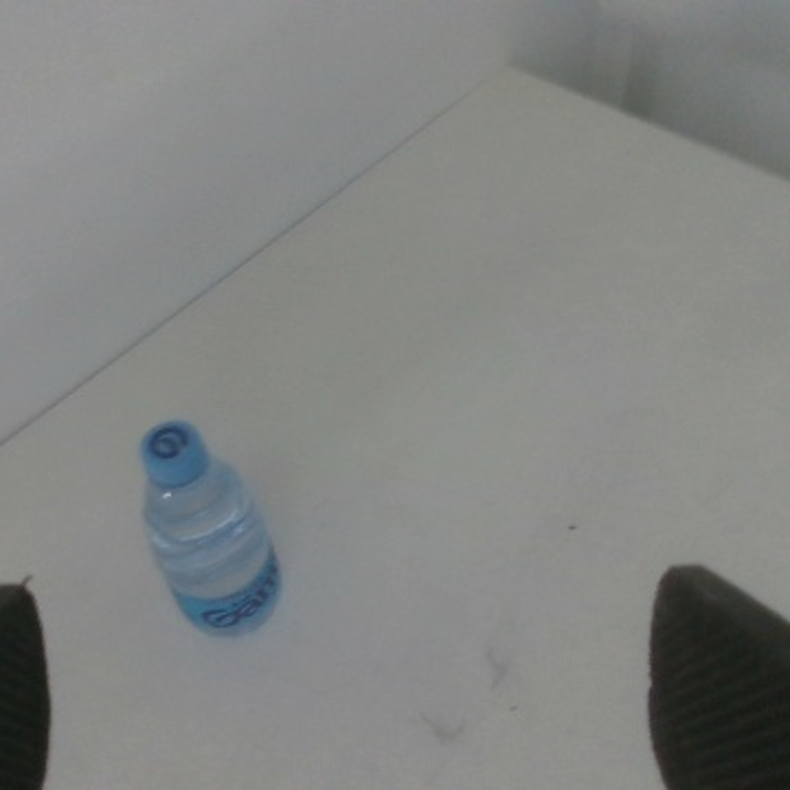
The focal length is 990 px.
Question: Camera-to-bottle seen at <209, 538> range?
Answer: 51.5 centimetres

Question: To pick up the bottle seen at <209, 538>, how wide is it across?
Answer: 5.8 centimetres

